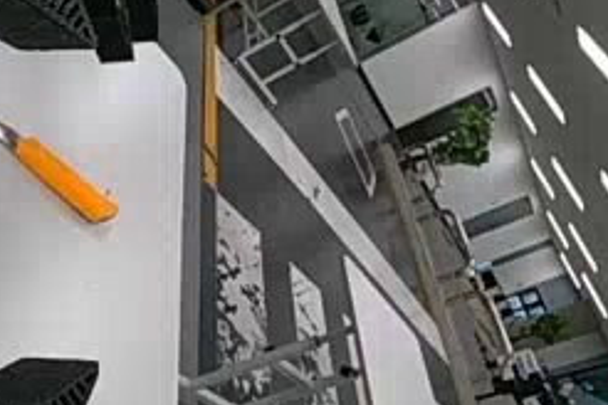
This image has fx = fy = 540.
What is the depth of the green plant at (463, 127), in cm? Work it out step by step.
Actual span ≈ 80.6 cm
Opposite edges: (463, 107), (463, 161)
Apparent span = 161 − 107 = 54 px
Distance from the camera = focal length × actual span ÷ apparent span = 540 × 80.6 ÷ 54 = 806.0 cm
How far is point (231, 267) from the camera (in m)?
2.429
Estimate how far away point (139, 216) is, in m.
0.664
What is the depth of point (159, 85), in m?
0.863
